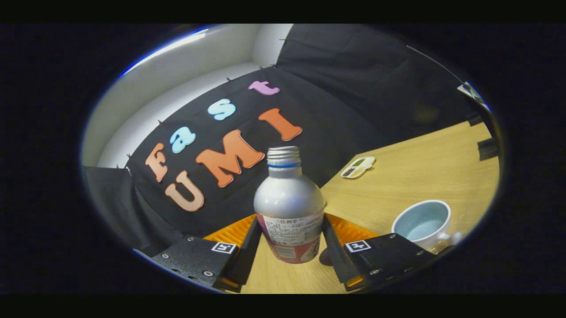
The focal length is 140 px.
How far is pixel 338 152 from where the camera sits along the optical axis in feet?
2.414

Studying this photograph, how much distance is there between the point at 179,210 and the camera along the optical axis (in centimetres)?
63.9

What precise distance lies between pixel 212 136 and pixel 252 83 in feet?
1.483

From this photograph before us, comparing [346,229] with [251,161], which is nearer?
[346,229]

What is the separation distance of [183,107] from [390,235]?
1083 millimetres

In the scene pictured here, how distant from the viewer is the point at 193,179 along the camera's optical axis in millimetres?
667

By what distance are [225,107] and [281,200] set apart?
2.720 ft

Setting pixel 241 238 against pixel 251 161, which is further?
pixel 251 161

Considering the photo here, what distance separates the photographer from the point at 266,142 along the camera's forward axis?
28.31 inches

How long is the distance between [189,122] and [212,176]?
42.2cm

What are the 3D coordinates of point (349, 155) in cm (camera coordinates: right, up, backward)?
(34.6, 6.0, -73.4)

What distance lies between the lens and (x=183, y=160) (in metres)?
0.671

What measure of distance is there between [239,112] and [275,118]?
0.666 ft

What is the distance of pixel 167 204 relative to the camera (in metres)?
0.629

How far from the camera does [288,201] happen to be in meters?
0.101

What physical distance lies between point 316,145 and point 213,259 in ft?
2.382

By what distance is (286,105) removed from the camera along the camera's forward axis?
75.0 centimetres

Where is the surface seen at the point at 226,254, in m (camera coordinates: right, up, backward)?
(-0.034, -0.059, -0.063)

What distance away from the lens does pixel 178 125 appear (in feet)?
2.255

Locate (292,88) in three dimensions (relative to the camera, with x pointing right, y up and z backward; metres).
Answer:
(0.037, 0.529, -0.761)

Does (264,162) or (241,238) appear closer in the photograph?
(241,238)
